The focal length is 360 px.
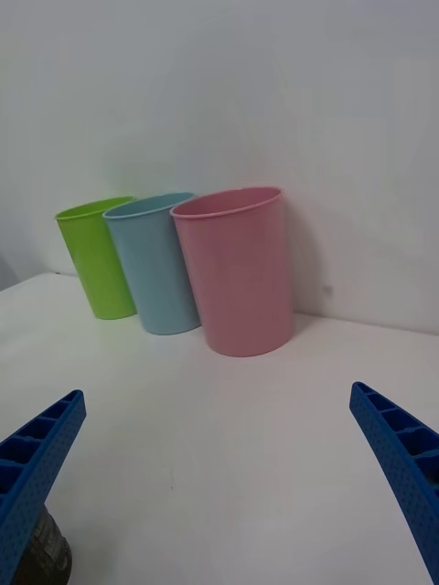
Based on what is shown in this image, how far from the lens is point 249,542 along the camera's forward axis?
0.974 ft

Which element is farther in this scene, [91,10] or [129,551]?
[91,10]

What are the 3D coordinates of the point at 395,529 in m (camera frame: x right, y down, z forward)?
(0.144, 0.189, 0.285)

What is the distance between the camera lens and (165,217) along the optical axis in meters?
0.552

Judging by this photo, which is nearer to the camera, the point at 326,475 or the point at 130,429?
the point at 326,475

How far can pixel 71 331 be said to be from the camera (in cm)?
73.0

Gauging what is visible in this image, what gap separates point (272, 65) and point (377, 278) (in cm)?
33.2

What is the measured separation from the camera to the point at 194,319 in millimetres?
640

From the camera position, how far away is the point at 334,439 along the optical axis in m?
0.375

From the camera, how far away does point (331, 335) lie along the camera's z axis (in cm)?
54.9

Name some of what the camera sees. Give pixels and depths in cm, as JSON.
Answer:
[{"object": "pink bin", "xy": [240, 274], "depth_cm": 47.9}, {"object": "light blue bin", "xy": [159, 264], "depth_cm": 58.1}]

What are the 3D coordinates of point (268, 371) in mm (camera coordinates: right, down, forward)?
(73, 106, 498)

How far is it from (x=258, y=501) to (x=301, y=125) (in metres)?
0.463

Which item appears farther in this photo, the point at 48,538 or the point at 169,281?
the point at 169,281

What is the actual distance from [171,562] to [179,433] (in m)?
0.141

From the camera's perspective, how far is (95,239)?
664 millimetres

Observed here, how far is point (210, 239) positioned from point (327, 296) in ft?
0.783

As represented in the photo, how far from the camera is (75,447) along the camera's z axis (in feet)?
1.422
